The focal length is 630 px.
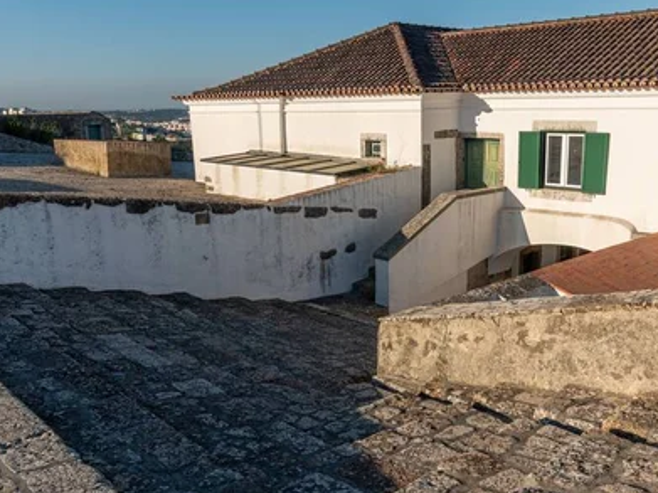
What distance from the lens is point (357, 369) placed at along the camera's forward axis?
7127 mm

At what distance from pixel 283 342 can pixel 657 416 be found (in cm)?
516

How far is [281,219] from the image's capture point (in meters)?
11.9

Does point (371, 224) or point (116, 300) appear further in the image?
point (371, 224)

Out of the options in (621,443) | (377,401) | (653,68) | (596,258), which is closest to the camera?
(621,443)

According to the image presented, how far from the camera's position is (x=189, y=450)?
3.92m

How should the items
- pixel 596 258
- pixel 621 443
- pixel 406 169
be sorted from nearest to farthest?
pixel 621 443
pixel 596 258
pixel 406 169

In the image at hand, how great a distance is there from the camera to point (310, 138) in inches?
713

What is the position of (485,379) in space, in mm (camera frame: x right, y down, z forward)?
(1379, 1169, 5500)

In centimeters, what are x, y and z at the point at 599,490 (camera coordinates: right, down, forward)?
(130, 117, 296)

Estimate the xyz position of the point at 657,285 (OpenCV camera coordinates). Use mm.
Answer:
(5056, 596, 9485)

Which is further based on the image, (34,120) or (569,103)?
(34,120)

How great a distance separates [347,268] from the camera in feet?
44.7

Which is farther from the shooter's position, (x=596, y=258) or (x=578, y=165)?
(x=578, y=165)

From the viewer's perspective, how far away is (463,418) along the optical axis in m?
4.65

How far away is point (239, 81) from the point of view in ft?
67.7

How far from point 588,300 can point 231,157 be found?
15.3 meters

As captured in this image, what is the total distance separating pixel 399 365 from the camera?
6.26m

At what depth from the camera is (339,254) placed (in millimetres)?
13352

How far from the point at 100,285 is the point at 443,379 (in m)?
5.06

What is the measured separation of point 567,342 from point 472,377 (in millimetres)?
1039

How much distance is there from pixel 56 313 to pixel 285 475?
4100mm

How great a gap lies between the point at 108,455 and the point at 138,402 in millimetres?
1052
